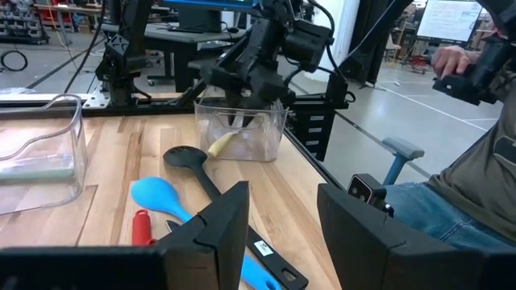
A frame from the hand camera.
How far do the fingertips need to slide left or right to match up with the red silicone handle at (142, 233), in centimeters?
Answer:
15.0 cm to the left.
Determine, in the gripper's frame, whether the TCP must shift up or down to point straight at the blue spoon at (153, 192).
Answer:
Down.
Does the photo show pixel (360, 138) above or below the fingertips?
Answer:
Above.
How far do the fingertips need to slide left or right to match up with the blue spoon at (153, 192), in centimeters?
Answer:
16.9 cm to the left.
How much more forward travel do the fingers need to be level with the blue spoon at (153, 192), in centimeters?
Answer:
24.1 cm.
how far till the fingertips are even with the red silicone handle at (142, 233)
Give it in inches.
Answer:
6.1 in.
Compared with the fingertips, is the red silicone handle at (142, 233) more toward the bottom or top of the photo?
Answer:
Bottom.
